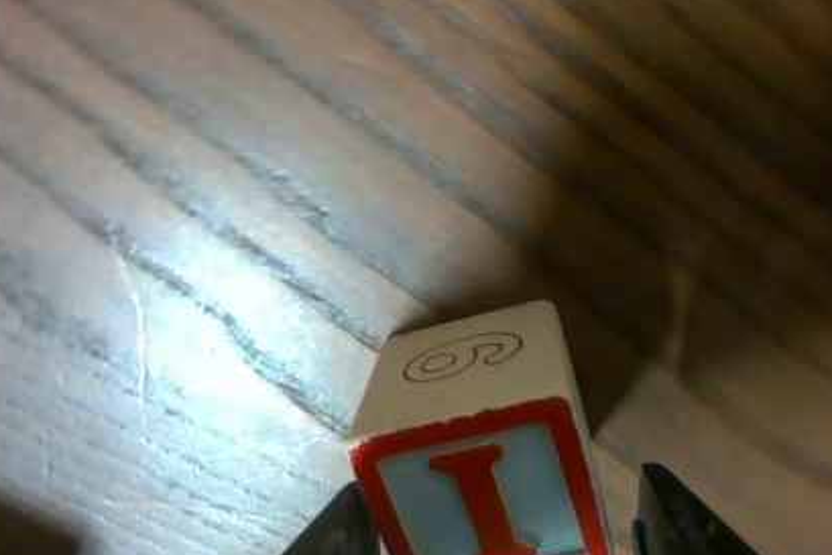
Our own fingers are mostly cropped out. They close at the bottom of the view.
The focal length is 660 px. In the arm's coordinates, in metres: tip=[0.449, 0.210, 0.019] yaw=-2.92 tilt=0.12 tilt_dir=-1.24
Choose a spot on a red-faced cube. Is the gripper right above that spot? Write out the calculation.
Red-faced cube: at (468, 452)
Going straight down, the gripper lands at: (486, 529)
Offset right in the image ≈ -0.003 m
Offset up in the image ≈ 0.016 m
Image right, in the arm's axes = (cos(yaw), sin(yaw)) = (cos(-2.92), sin(-2.92)) = (-0.976, -0.220)
Image up, in the arm's axes = (-sin(yaw), cos(yaw)) = (0.220, -0.976)
Move = offset right * image right + offset up * image up = -0.003 * (-0.976, -0.220) + 0.016 * (0.220, -0.976) = (0.006, -0.015) m
New position = tip + move = (0.449, 0.210) + (0.006, -0.015) = (0.455, 0.195) m
Distance to move = sqrt(0.006^2 + (-0.015)^2) = 0.016 m
Lined up (within 0.02 m)? 0.016 < 0.02, so yes
